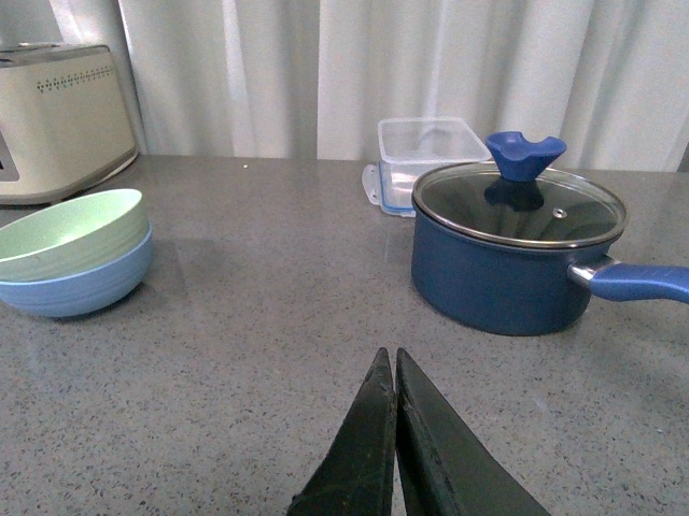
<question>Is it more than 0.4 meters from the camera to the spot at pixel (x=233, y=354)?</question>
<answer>no</answer>
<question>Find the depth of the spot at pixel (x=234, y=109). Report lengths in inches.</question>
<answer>Around 27.6 inches.</answer>
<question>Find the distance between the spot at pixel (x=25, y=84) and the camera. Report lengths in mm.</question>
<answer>Close to 485 millimeters.</answer>
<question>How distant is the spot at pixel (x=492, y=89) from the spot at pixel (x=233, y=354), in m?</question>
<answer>Looks like 0.580 meters.</answer>
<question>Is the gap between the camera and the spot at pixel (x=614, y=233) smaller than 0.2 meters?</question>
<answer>no</answer>
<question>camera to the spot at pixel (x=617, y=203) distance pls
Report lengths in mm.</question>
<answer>Looks like 340 millimeters.</answer>
